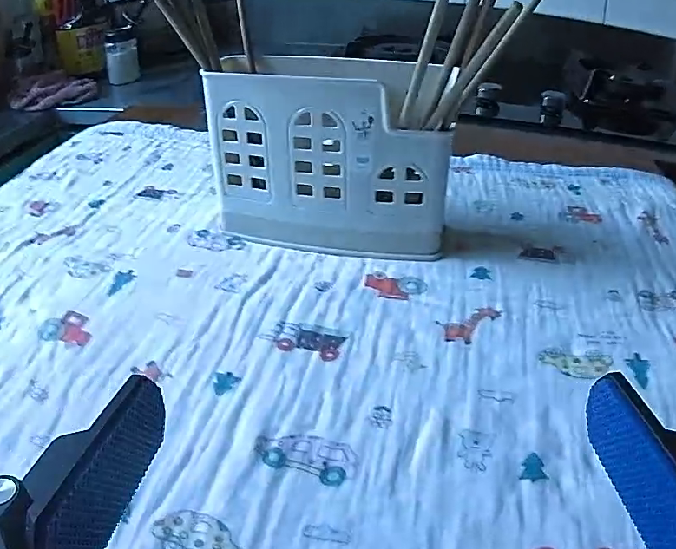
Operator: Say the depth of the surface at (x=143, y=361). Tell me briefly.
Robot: Depth: 32.8cm.
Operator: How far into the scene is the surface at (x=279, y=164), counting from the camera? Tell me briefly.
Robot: Around 40.1cm.
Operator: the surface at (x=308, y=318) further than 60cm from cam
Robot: No
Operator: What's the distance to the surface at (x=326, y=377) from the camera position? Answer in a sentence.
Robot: The camera is 31.7cm from the surface at (x=326, y=377).
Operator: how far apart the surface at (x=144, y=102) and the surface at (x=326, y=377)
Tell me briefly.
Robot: Around 69.3cm, point to point.
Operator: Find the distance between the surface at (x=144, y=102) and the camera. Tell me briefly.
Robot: 82.5cm.
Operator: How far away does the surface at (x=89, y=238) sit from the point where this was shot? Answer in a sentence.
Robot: I'd estimate 45.3cm.
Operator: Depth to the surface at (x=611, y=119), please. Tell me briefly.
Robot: 79.6cm or so.
